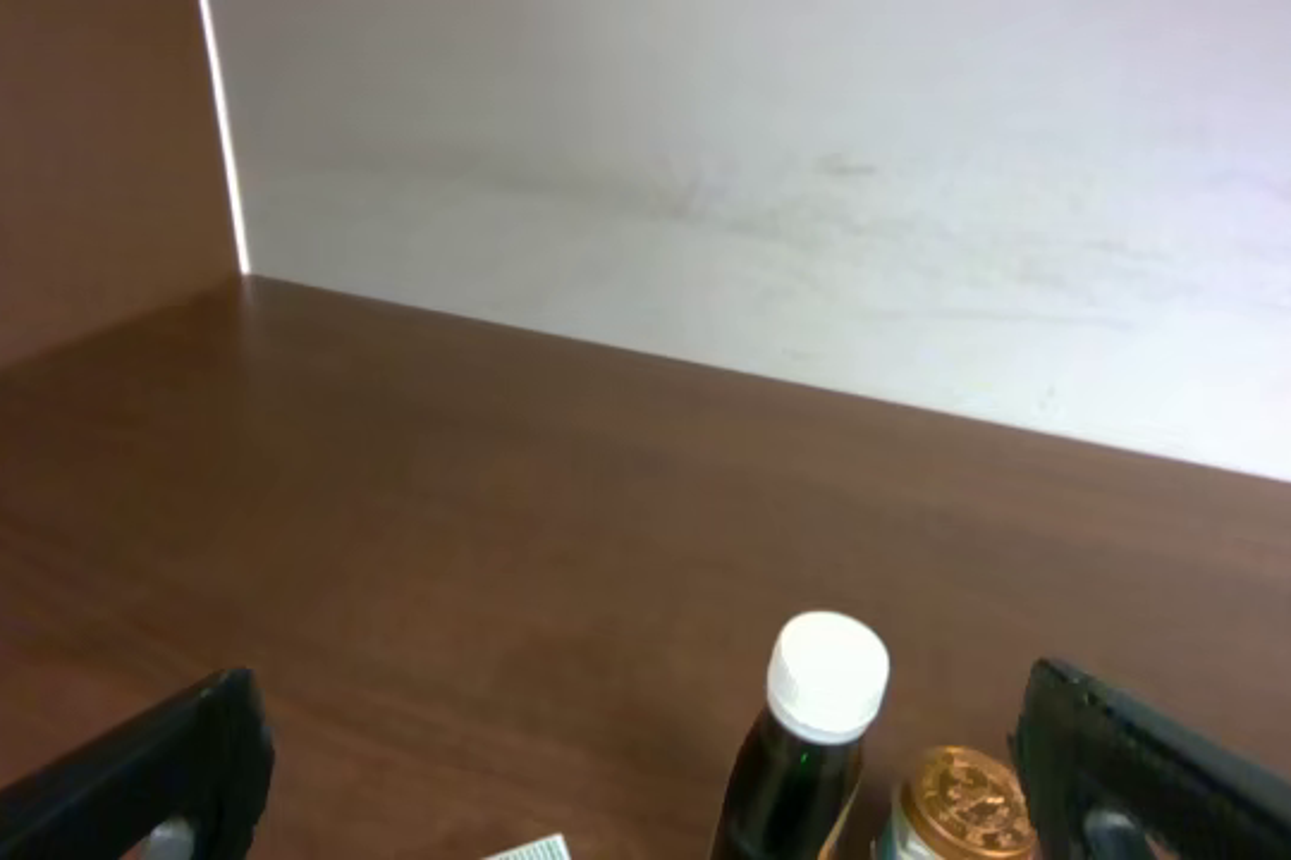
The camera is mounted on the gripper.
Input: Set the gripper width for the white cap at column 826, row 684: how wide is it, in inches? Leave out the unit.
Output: 1.2
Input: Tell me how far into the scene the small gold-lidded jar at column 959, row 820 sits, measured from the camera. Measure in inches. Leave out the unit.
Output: 9.1
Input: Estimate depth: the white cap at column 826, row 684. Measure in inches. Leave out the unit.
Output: 7.9
